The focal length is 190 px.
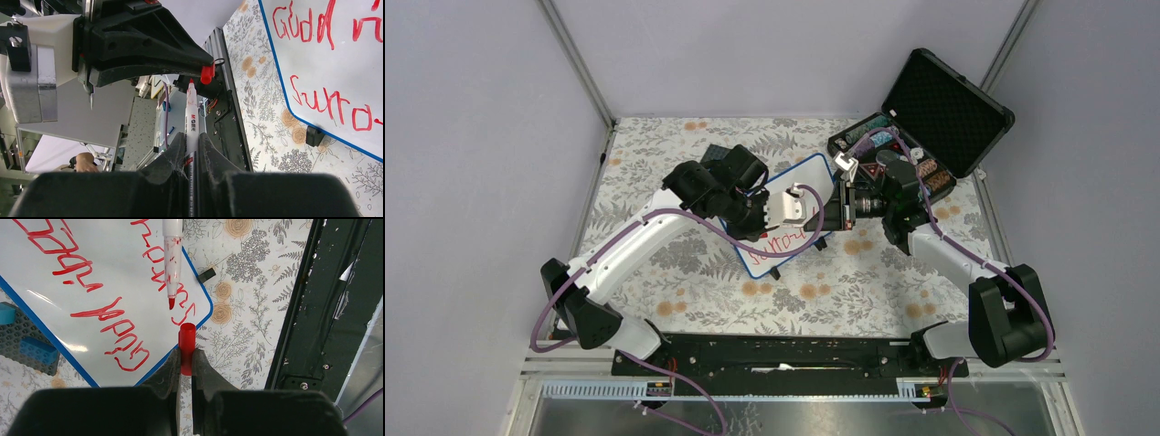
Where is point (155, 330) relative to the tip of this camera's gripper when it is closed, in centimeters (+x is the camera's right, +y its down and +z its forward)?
(-4.7, -1.7, 10.6)

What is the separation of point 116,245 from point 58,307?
9.7 centimetres

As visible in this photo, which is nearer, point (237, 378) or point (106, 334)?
point (106, 334)

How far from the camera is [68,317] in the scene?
194 millimetres

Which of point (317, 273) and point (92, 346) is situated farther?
point (317, 273)

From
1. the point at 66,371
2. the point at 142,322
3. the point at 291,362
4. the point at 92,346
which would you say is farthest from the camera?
the point at 66,371

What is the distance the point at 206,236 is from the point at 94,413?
32.4 cm

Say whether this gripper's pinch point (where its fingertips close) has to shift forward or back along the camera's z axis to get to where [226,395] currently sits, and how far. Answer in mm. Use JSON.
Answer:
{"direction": "back", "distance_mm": 116}

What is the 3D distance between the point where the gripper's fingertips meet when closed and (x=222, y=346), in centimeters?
23.4

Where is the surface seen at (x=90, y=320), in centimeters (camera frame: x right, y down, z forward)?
(-10.9, -0.9, 20.7)

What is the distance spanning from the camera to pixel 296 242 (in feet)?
0.981

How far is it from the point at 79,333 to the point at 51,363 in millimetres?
283

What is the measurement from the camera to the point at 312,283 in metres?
0.317

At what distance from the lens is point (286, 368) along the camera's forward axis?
1.240 feet

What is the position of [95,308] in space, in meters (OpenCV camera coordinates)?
(-0.105, -0.023, 0.211)

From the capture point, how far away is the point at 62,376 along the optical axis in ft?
1.450

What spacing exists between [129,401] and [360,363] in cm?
46.2

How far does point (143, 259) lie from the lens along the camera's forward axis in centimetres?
25.1

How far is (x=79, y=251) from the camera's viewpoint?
8.04 inches

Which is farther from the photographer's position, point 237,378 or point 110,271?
point 237,378

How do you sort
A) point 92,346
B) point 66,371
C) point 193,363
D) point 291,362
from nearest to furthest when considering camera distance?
point 193,363 → point 92,346 → point 291,362 → point 66,371

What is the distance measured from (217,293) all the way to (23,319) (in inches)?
15.35

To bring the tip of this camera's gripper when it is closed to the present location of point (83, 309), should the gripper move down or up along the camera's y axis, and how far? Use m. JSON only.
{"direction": "up", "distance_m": 0.040}

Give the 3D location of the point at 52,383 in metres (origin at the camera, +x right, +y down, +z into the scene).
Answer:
(-0.331, 0.125, 0.453)

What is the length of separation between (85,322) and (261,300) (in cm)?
27.1

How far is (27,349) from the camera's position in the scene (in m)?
0.391

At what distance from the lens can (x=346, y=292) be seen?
0.313 m
